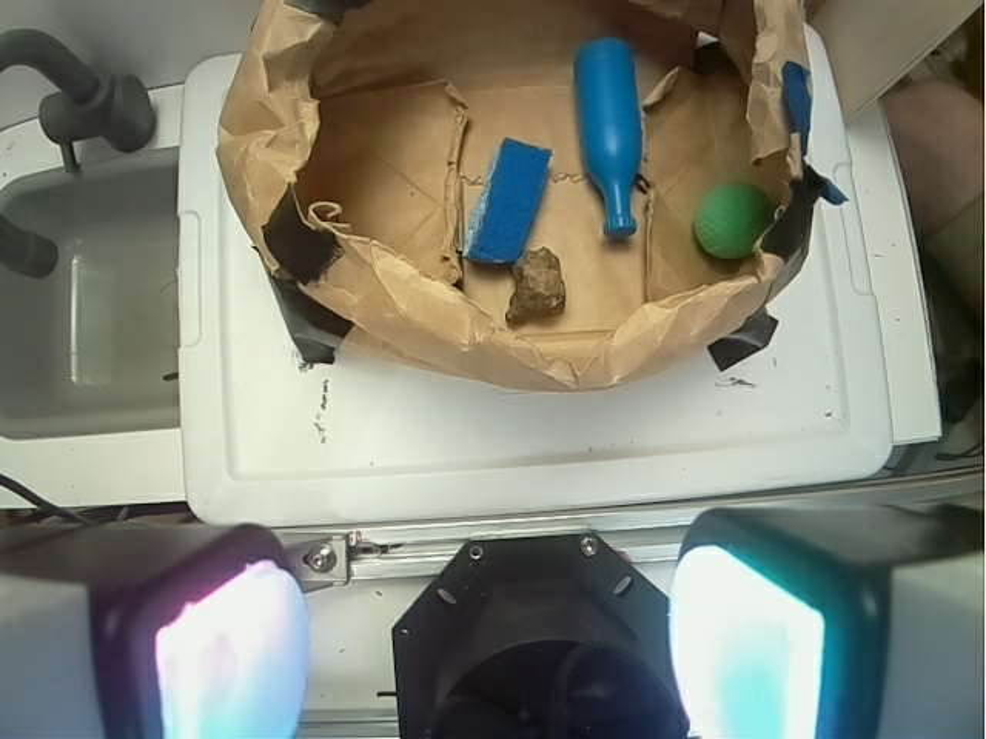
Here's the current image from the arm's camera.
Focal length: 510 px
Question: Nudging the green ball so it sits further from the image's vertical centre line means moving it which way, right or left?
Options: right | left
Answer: right

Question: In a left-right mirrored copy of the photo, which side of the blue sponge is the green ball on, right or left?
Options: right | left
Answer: left

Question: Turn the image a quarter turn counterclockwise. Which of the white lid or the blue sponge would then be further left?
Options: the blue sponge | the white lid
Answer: the blue sponge

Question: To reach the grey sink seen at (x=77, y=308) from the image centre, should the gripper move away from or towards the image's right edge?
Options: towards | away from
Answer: away from

